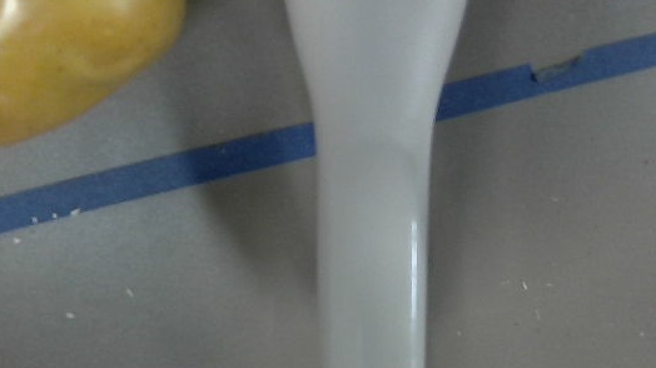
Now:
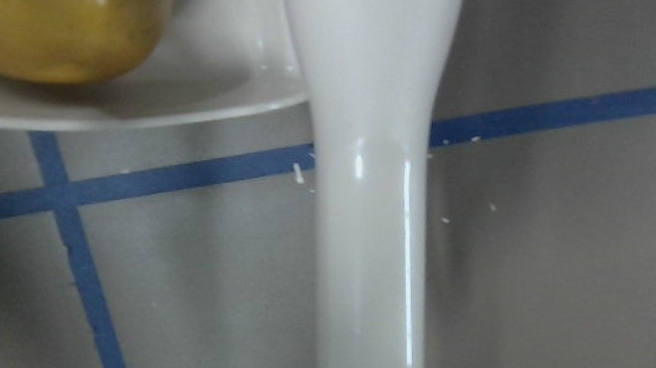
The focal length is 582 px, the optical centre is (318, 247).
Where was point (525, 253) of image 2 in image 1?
[191, 339]
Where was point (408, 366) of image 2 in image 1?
moved
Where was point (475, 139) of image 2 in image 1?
[77, 212]
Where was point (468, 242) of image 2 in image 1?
[112, 336]
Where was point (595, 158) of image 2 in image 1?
[249, 218]
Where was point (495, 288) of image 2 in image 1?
out of view
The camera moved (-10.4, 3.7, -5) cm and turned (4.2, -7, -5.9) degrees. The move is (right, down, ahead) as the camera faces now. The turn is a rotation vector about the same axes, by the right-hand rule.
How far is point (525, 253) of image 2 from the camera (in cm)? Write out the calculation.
Same point in image 1: (191, 339)
Lens distortion: small
With the camera's turn undone = (191, 339) rotated by (-4.2, 7, 5.9) degrees = (252, 371)
Disparity in x = 252 - 525 = -273 px
Pixels from centre = 252 - 318 = -66 px
Depth = (focal length * move right - pixels from centre * move ahead) / disparity = (582 * (-10.4) - (-66) * (-5)) / (-273) = (-6052.8 - 330) / (-273) = -6382.8 / (-273) = 23.4 cm
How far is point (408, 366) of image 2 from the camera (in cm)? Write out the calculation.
Same point in image 1: it moved, so can't triangulate
Depth by eye: about 12.5 cm
